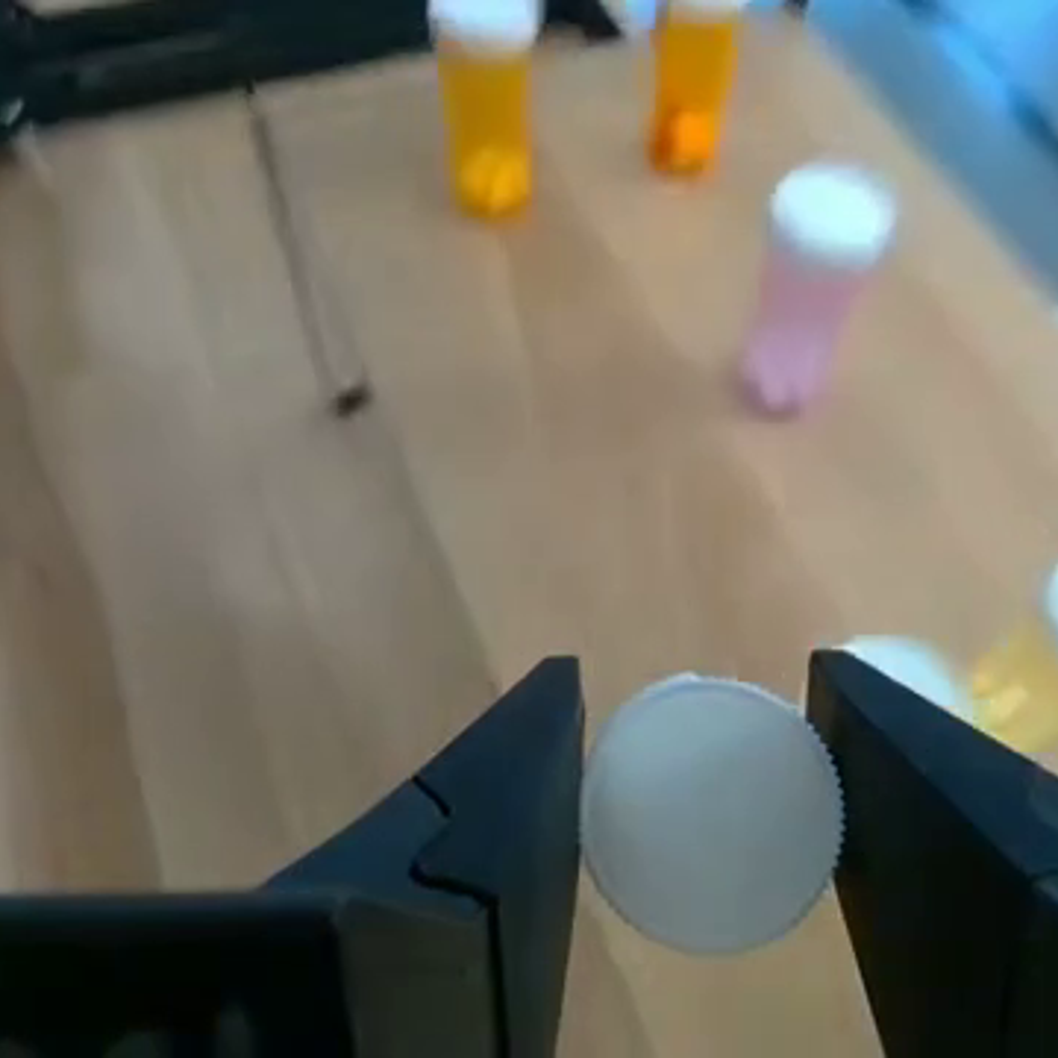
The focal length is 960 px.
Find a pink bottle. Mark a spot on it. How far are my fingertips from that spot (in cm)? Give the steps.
Where the fingertips would meet: at (706, 693), depth: about 10.9 cm
Pink bottle: at (806, 286), depth: about 21.4 cm
Ahead = object depth - fingertip depth = 21.4 - 10.9 = 10.5 cm
Right of the fingertips: about 3.3 cm
Down from the fingertips: about -7.4 cm
Straight-line distance = sqrt(ahead^2 + right^2 + down^2) = sqrt(10.5^2 + 3.3^2 + (-7.4)^2) = 13.3 cm
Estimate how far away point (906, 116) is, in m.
1.914
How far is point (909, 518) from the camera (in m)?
0.244
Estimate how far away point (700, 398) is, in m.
0.258
